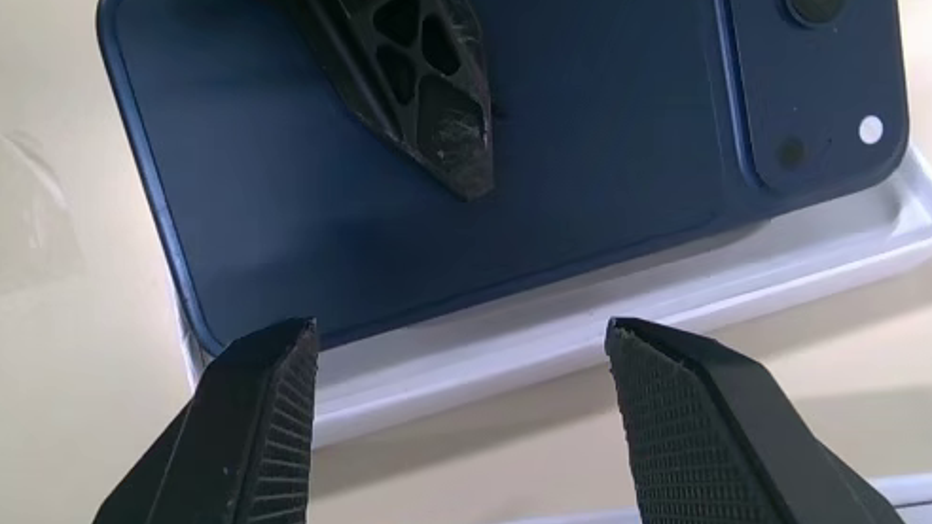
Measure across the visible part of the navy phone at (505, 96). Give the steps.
True span ≈ 14.9 cm
Endpoints: (141, 172), (896, 16)
Span in the image = sqrt((896 - 141)^2 + (172 - 16)^2) = 771 px
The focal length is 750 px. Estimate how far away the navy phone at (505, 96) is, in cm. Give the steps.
Depth = focal length * true span / span in the image = 750 * 14.9 / 771 = 14.5 cm
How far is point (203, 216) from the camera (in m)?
0.129
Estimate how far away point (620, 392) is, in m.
0.104
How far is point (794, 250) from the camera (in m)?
0.163
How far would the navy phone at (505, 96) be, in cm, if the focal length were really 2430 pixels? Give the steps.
Depth = focal length * true span / span in the image = 2430 * 14.9 / 771 = 47.0 cm
